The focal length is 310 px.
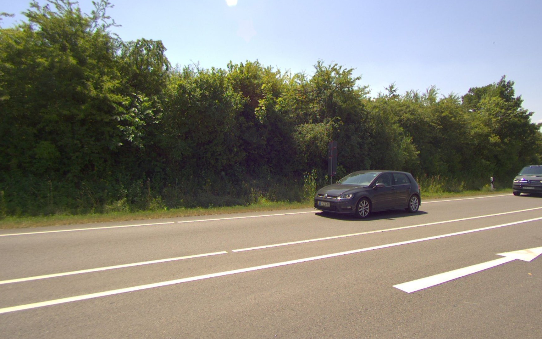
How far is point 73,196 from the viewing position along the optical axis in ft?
35.4

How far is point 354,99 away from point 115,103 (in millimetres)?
12924

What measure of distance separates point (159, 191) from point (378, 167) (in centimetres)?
1505

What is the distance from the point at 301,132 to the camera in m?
17.4

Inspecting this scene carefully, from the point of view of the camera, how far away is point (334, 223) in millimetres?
8196

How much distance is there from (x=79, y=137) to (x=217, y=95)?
5.77 m

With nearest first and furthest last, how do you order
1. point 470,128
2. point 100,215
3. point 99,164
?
point 100,215 < point 99,164 < point 470,128

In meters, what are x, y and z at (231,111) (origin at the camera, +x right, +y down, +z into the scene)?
(-1.91, -2.73, 15.08)

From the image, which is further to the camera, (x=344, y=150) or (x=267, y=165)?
(x=344, y=150)

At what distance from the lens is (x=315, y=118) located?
20744 mm

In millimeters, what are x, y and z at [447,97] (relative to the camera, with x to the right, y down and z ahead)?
(14731, -5813, 25857)

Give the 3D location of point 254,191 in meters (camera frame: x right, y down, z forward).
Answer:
(-0.74, 0.94, 13.57)

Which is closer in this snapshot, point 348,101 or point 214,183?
point 214,183

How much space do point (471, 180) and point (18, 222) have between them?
92.2 ft

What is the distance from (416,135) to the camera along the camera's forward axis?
24066 mm

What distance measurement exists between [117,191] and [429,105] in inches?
959

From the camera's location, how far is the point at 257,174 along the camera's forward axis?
1526 cm

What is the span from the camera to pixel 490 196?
16.4 m

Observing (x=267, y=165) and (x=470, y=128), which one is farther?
(x=470, y=128)

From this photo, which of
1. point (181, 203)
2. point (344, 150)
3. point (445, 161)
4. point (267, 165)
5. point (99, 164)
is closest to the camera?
point (181, 203)

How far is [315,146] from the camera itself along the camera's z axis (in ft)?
56.9

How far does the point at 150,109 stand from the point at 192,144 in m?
2.27

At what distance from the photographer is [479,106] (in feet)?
114
